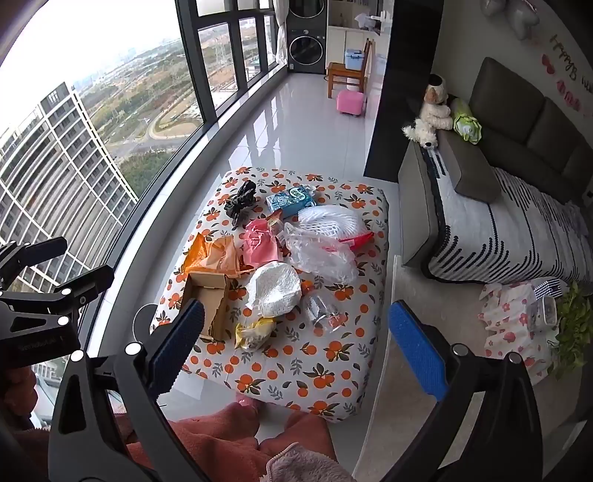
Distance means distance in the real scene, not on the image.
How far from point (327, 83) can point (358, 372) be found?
332.6 cm

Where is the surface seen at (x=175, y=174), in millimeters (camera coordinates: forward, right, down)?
(1419, -854, -467)

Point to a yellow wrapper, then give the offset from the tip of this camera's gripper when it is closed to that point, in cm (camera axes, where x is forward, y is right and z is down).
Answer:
[256, 332], offset (28.0, -7.6, 14.1)

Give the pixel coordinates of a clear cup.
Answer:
[322,312]

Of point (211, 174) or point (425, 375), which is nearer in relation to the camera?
point (425, 375)

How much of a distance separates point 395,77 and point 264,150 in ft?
3.932

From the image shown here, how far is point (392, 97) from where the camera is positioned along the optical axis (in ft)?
3.354

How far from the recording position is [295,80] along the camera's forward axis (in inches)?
108.25

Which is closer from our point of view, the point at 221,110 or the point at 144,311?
the point at 144,311

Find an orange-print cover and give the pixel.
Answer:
(297, 375)

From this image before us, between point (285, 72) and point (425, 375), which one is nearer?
point (425, 375)

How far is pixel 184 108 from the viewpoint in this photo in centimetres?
147.0

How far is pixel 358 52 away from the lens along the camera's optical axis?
5.860 ft

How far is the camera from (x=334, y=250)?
1.448 feet

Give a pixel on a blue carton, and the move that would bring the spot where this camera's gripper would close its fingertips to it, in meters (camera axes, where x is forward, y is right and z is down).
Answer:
(291, 200), offset (0.466, -0.011, -0.140)

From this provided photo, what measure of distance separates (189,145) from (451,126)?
1.852 m

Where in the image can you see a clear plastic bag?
(321,252)

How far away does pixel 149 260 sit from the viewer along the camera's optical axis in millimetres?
1208

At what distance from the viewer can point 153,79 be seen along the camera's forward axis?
3.443 ft

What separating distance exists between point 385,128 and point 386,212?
0.893 meters

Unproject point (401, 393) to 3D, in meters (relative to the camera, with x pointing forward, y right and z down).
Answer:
(0.798, 0.494, 0.711)

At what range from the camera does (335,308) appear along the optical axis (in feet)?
1.584

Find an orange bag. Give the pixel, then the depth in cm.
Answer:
[213, 254], 50.5 cm
